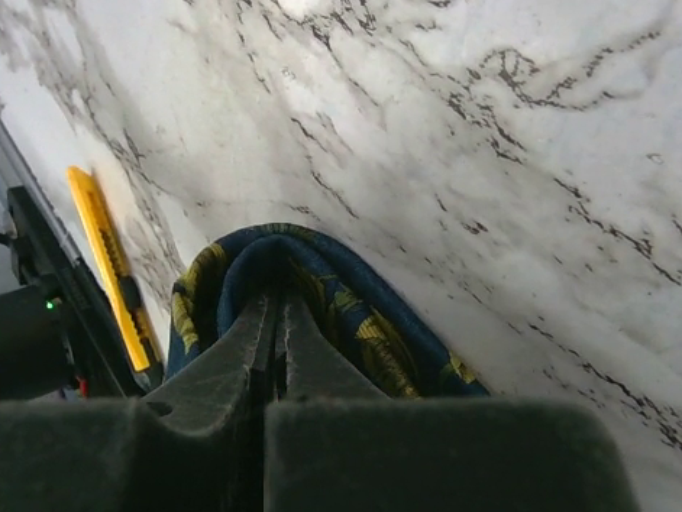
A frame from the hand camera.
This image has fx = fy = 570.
Depth of point (306, 62) from the viewer? No need to be exact.
Close to 13 centimeters.
Range to point (578, 71)? No need to be exact.
Depth: 8 centimeters.
How far is point (577, 13) to point (306, 62)? No need to be exact.
Around 6 centimeters, point to point.
Estimate the camera's range to point (577, 13). No need to be exact.
I'd estimate 8 centimeters.
Say which is more distant from the camera: point (608, 334) or point (264, 94).
That's point (264, 94).
Distance of point (521, 376) relative to point (608, 334)? No need to be exact.
Best guess: 2 centimeters.
